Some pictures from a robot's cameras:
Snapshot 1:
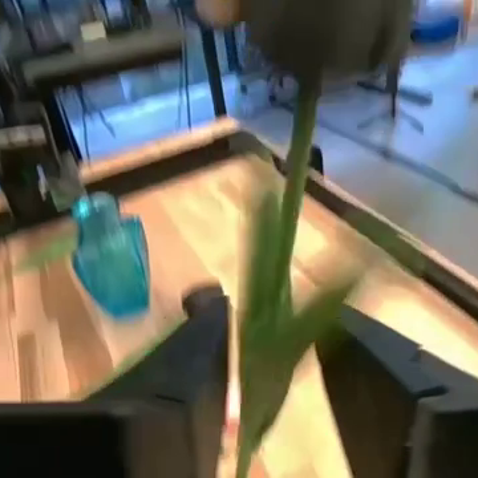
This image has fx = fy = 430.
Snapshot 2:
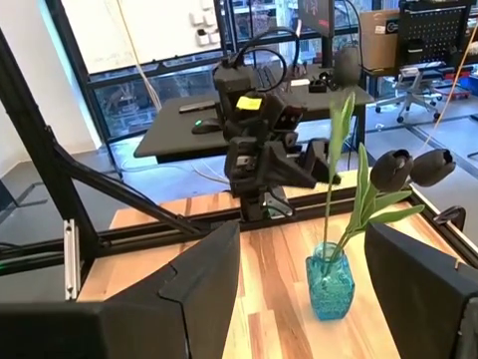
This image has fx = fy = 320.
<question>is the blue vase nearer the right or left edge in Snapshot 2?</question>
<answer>Right.</answer>
